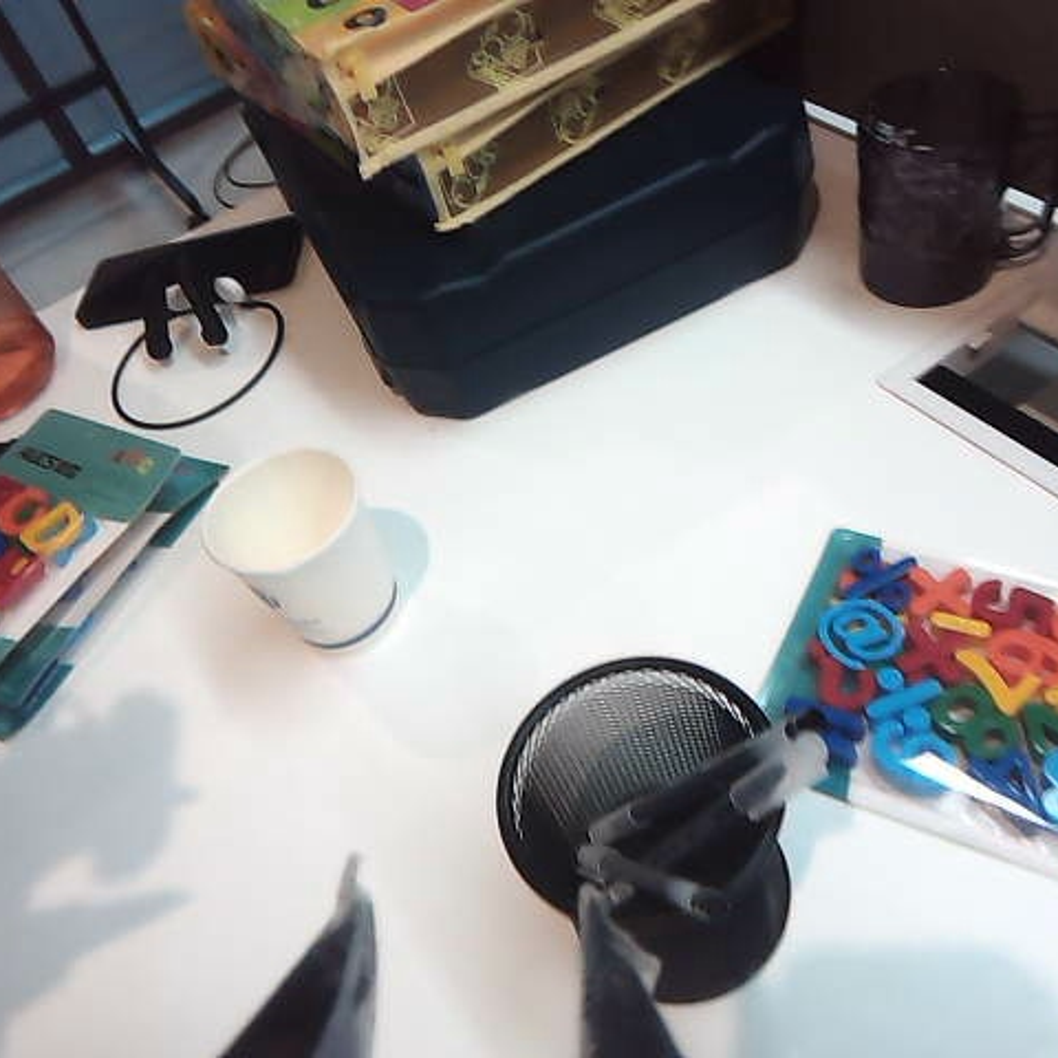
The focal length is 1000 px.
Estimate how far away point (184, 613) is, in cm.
53.4
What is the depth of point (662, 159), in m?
0.546
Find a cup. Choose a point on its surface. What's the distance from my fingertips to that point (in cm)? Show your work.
Where the fingertips would meet: pixel (470, 916), depth ≈ 9.6 cm
Cup: pixel (289, 523), depth ≈ 48.3 cm
Forward = object depth - fingertip depth = 48.3 - 9.6 = 38.7 cm
Right of the fingertips ≈ -12.3 cm
Down from the fingertips ≈ -3.8 cm
Straight-line distance = sqrt(forward^2 + right^2 + down^2) = sqrt(38.7^2 + (-12.3)^2 + (-3.8)^2) = 40.8 cm
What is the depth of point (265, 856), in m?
0.434
